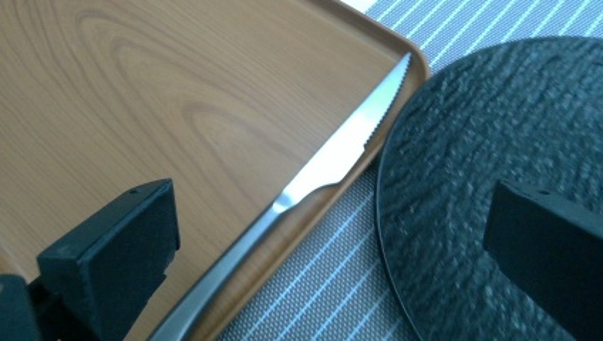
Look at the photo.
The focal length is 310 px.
### What's the distance to the striped placemat at <342, 283> from the camera position?
It's 16.2 centimetres away.

### Depth ordering question: the spot at <451, 273> in front of the steel knife at <320, 176> relative to the camera? True or false?
true

### Can you tell me whether the dark textured plate at <470, 185> or the spot at <275, 50> is closer to the camera?
Closer: the dark textured plate at <470, 185>

### How far is the spot at <343, 210> from where the picture was taken?
Roughly 17.6 centimetres from the viewpoint.

### What is the true 3D distance from the spot at <181, 311> to the steel knife at <320, 176>?
That's roughly 10.1 centimetres.

